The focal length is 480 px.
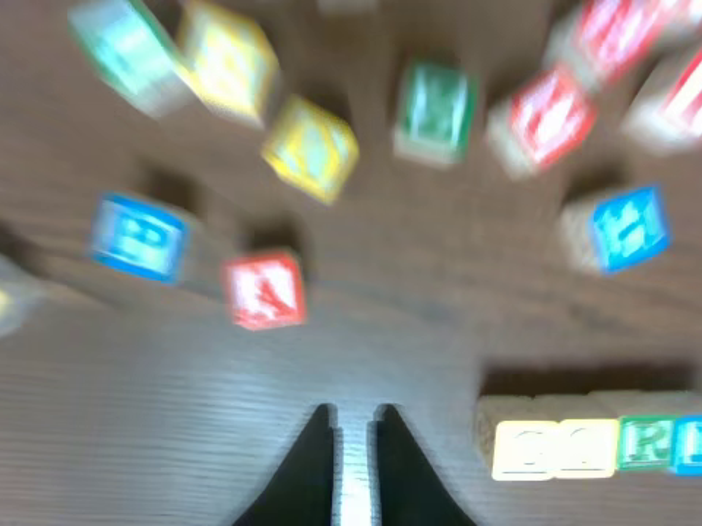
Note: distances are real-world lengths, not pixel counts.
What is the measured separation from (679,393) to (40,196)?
0.348m

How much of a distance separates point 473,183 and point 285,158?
97 millimetres

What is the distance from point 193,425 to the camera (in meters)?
0.246

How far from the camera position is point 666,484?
0.265 metres

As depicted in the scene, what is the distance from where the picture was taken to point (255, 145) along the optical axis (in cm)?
23.4

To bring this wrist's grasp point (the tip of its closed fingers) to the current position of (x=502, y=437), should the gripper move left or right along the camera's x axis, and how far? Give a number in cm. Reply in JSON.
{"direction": "right", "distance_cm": 7.2}

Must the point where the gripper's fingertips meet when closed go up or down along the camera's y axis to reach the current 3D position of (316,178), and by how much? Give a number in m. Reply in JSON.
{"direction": "up", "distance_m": 0.070}

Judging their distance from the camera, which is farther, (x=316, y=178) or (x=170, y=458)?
(x=170, y=458)

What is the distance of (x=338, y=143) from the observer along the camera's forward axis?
0.205 meters

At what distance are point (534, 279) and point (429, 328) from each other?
61 millimetres

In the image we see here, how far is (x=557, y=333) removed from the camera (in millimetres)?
252

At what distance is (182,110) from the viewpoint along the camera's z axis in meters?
0.230

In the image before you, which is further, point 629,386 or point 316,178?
point 629,386

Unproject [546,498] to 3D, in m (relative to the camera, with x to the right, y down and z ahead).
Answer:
(0.108, 0.131, 0.262)

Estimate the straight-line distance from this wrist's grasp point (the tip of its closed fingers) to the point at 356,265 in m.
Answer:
0.151

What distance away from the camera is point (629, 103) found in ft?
0.792

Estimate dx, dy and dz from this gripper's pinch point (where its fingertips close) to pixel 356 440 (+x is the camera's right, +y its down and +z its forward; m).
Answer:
(0.003, 0.061, 0.157)

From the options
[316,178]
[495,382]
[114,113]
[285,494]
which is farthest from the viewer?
[495,382]

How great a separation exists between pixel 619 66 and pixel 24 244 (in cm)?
29.2

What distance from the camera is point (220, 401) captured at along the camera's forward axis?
0.246 metres

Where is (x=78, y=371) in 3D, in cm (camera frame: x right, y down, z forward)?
(-13.9, 5.5, 24.0)

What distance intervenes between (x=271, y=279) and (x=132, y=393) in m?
0.103

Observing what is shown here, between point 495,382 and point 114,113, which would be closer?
point 114,113

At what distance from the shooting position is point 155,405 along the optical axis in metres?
0.244

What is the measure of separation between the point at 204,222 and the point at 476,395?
0.167 meters

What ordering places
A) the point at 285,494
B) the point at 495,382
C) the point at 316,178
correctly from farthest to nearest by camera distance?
the point at 495,382 > the point at 316,178 > the point at 285,494

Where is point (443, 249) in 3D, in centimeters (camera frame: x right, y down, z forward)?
(4.7, -0.7, 24.4)
